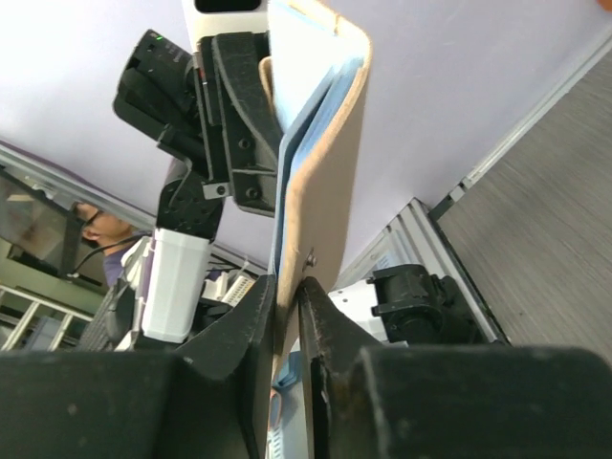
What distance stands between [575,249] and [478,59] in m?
0.336

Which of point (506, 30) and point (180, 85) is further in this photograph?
point (506, 30)

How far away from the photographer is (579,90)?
1.886ft

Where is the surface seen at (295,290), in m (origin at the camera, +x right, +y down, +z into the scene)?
(-0.003, 0.020, 0.134)

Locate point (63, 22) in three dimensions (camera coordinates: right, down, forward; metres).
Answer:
(-0.332, -0.283, 0.554)

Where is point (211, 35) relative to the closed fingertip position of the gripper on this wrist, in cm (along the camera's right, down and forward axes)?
(-4.8, -13.3, 9.2)

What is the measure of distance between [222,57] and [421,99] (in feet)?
1.715

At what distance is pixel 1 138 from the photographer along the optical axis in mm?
639

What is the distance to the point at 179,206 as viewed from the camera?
36.0 cm

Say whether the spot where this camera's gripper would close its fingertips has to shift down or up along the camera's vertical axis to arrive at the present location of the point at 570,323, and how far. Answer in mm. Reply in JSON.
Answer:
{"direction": "down", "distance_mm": 80}

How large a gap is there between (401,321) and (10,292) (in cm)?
428.0

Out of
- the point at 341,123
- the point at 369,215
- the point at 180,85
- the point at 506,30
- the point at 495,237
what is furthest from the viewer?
the point at 369,215

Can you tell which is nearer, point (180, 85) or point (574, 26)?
point (180, 85)

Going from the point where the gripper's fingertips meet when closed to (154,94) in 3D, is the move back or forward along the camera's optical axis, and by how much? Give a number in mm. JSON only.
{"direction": "forward", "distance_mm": 152}

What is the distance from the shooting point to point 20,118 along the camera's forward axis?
0.624 meters

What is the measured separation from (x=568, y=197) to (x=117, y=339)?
663 millimetres

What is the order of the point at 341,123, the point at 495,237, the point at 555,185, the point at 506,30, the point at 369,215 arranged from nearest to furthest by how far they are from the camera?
the point at 341,123 < the point at 555,185 < the point at 495,237 < the point at 506,30 < the point at 369,215

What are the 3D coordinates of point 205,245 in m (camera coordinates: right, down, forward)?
(-0.100, 0.016, 0.406)

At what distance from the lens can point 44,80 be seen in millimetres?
594

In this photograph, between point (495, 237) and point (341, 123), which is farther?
point (495, 237)

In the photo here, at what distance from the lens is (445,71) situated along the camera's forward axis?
0.655 meters

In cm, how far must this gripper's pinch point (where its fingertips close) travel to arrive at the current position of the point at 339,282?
73.0

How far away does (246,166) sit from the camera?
0.243 meters

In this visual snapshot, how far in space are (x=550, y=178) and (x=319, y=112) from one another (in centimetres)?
52.8

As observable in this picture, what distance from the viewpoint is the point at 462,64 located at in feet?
2.138

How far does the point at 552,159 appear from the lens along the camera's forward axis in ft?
1.837

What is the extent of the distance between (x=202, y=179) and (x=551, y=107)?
529 mm
